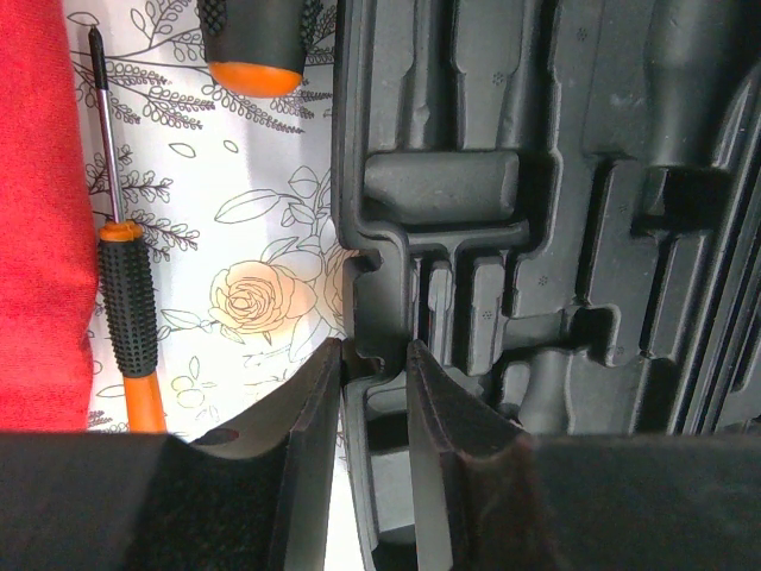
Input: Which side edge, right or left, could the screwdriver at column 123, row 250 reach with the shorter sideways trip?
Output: left
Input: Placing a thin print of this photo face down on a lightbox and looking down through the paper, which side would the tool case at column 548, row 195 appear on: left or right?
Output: left
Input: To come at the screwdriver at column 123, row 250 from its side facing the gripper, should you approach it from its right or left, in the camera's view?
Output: right
